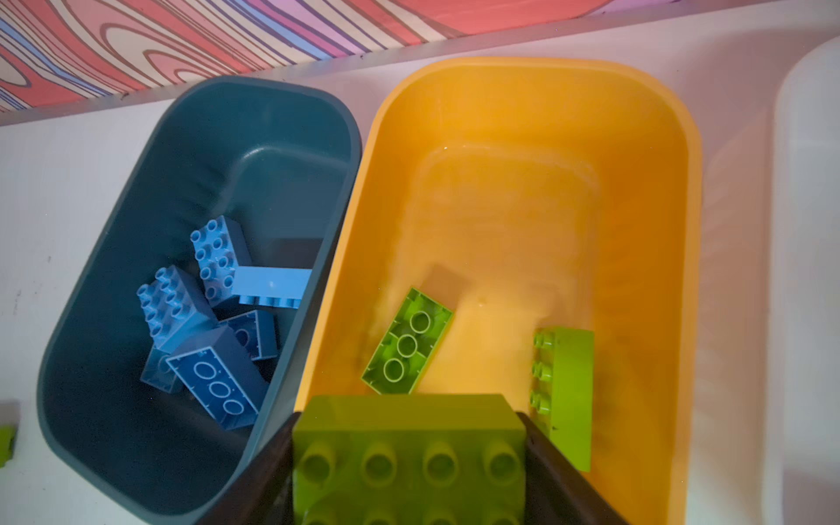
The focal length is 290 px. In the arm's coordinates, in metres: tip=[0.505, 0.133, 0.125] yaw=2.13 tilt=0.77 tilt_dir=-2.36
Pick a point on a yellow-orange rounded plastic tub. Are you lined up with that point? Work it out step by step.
Yellow-orange rounded plastic tub: pixel (637, 182)
Where the gripper would land if lowered straight down: (399, 429)
Gap right in the picture ≈ 0.124 m
Gap up in the picture ≈ 0.109 m
Picture right, in the arm's axes = (cos(yaw), sin(yaw)) = (cos(2.13), sin(2.13)) = (-0.531, 0.848)
Picture up, in the arm's axes = (-sin(yaw), cos(yaw)) = (-0.848, -0.531)
Move = gap right × picture right + gap up × picture up = 0.124 × (-0.531, 0.848) + 0.109 × (-0.848, -0.531) = (-0.158, 0.047) m
Goal = tip + move = (0.505, 0.133) + (-0.158, 0.047) = (0.347, 0.180) m
Length of the move = √((-0.158)² + 0.047²) = 0.165 m
Lined up (within 0.02 m)? 0.165 ≥ 0.02, so no
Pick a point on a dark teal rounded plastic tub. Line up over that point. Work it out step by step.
Dark teal rounded plastic tub: pixel (136, 182)
Where the gripper would land if lowered straight down: (399, 429)
Gap right in the picture ≈ -0.199 m
Gap up in the picture ≈ 0.131 m
Picture right, in the arm's axes = (cos(yaw), sin(yaw)) = (cos(2.13), sin(2.13)) = (-0.531, 0.848)
Picture up, in the arm's axes = (-sin(yaw), cos(yaw)) = (-0.848, -0.531)
Move = gap right × picture right + gap up × picture up = -0.199 × (-0.531, 0.848) + 0.131 × (-0.848, -0.531) = (-0.005, -0.238) m
Goal = tip + move = (0.505, 0.133) + (-0.005, -0.238) = (0.500, -0.105) m
Length of the move = √((-0.005)² + (-0.238)²) = 0.238 m
Lined up before moving (within 0.02 m)? 0.238 ≥ 0.02, so no
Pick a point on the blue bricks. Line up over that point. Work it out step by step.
Blue bricks: pixel (195, 313)
Where the gripper would land if lowered straight down: (399, 429)
Gap right in the picture ≈ -0.154 m
Gap up in the picture ≈ 0.047 m
Picture right, in the arm's axes = (cos(yaw), sin(yaw)) = (cos(2.13), sin(2.13)) = (-0.531, 0.848)
Picture up, in the arm's axes = (-sin(yaw), cos(yaw)) = (-0.848, -0.531)
Move = gap right × picture right + gap up × picture up = -0.154 × (-0.531, 0.848) + 0.047 × (-0.848, -0.531) = (0.042, -0.156) m
Goal = tip + move = (0.505, 0.133) + (0.042, -0.156) = (0.547, -0.023) m
Length of the move = √(0.042² + (-0.156)²) = 0.162 m
Lined up before moving (within 0.02 m)? 0.162 ≥ 0.02, so no
